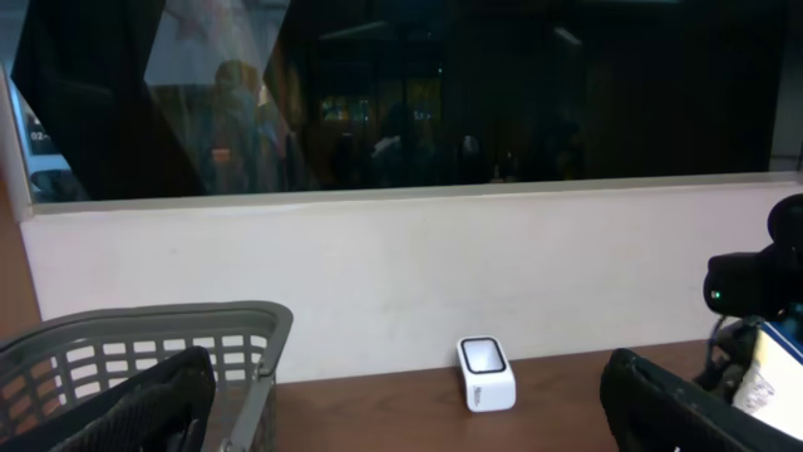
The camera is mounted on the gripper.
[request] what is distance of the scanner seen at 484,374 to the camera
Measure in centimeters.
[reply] Approx. 71.3 cm.
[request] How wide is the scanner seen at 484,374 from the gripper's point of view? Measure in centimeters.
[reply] Approx. 8.8 cm.
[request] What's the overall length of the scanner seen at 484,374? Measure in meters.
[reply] Approx. 0.132 m.
